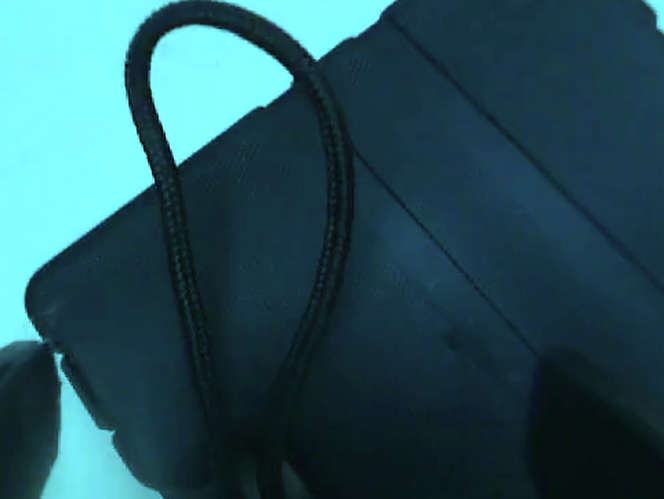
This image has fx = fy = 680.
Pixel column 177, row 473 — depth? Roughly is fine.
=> About 196 mm from the camera.
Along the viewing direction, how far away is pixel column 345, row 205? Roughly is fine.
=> I'd estimate 199 mm.
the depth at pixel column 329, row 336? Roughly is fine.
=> It's about 193 mm away.
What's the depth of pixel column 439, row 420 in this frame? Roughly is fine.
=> 186 mm from the camera.
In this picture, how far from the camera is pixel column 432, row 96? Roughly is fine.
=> Close to 206 mm.
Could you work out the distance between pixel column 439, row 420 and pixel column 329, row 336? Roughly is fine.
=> Roughly 37 mm.
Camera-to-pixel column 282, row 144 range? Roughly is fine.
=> Around 206 mm.
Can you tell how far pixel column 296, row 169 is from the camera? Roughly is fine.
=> Around 205 mm.
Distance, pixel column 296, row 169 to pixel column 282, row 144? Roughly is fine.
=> They're about 9 mm apart.
